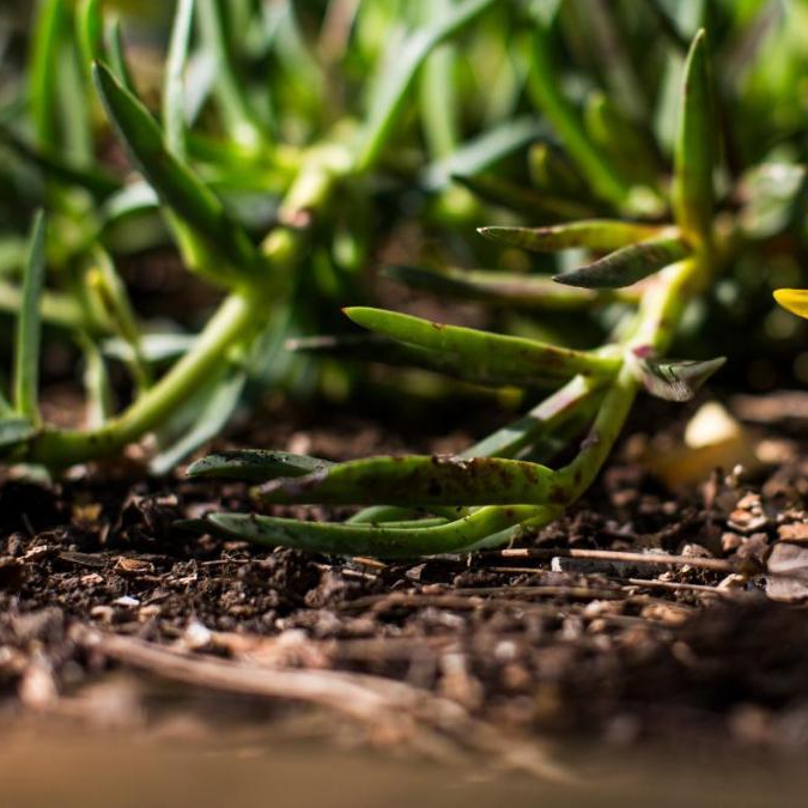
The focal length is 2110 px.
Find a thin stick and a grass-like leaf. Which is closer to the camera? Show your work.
Thin stick: pixel (338, 698), depth ≈ 30.0 cm
Grass-like leaf: pixel (374, 534), depth ≈ 34.0 cm
Compare the depths: 30.0 < 34.0
Closer to the camera: thin stick
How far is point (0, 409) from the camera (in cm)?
38.4
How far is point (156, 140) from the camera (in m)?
0.38
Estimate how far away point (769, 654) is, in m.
0.29
